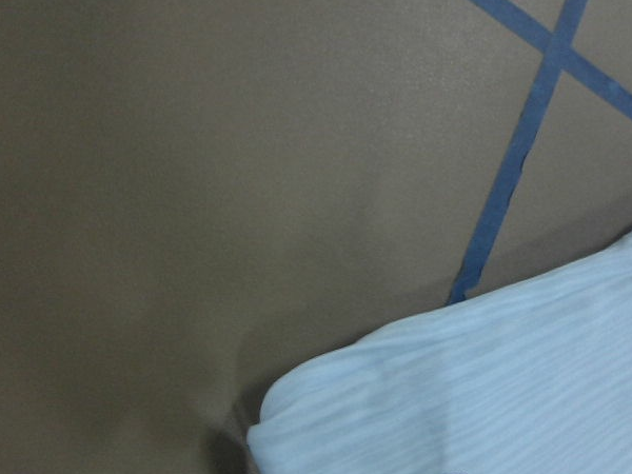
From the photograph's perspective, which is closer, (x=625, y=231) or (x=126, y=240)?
(x=126, y=240)

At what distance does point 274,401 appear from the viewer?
14.9 centimetres

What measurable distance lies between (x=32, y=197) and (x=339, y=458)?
119 mm

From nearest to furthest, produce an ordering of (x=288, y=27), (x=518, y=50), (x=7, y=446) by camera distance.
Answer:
(x=7, y=446) → (x=288, y=27) → (x=518, y=50)

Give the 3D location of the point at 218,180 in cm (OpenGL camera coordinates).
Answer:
(-3.0, 1.7, -14.9)

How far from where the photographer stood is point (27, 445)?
13.2 cm

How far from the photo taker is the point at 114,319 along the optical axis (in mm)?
140

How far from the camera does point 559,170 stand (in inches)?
7.42

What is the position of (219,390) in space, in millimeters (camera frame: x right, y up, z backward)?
(-29, -46, -148)

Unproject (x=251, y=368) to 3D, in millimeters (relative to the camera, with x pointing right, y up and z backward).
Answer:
(-20, -40, -151)

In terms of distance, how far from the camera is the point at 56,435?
0.135 metres

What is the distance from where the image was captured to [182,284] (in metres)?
0.145

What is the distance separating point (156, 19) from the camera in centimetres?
14.4

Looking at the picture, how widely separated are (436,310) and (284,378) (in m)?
0.057

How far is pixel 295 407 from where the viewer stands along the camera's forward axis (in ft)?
0.494

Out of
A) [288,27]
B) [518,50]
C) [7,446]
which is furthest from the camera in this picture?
[518,50]

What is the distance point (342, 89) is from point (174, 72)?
53 mm

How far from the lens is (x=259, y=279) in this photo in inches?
5.99

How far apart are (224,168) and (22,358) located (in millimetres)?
77

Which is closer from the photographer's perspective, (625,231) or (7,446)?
(7,446)

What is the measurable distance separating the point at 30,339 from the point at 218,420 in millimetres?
58

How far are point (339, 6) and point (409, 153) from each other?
0.176 ft

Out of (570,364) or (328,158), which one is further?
(570,364)
